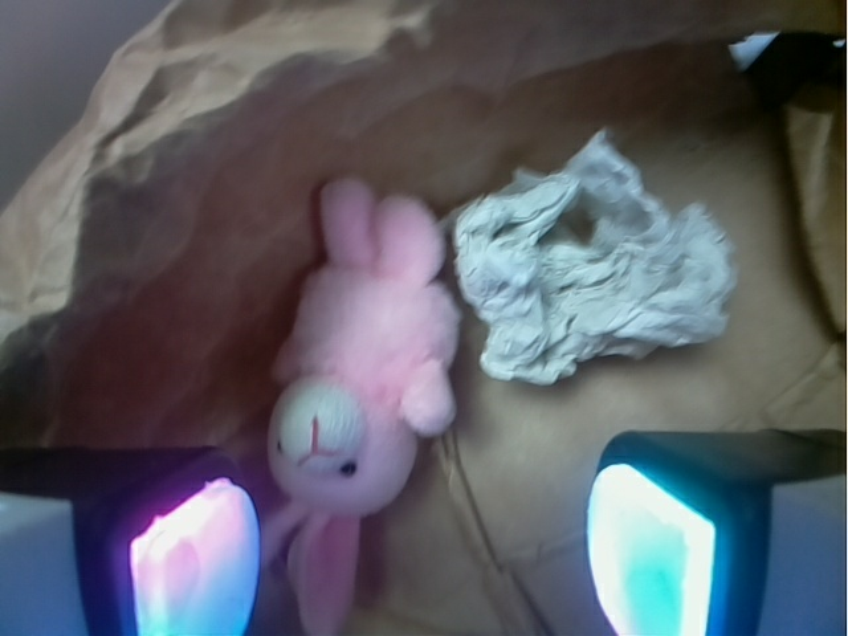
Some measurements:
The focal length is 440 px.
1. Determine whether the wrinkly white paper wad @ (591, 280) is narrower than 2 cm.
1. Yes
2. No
2. No
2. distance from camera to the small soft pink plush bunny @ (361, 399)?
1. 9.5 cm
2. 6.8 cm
1. 9.5 cm
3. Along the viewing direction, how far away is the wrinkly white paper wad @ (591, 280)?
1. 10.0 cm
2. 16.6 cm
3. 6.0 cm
1. 10.0 cm
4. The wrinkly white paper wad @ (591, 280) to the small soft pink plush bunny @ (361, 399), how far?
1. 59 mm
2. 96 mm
1. 59 mm
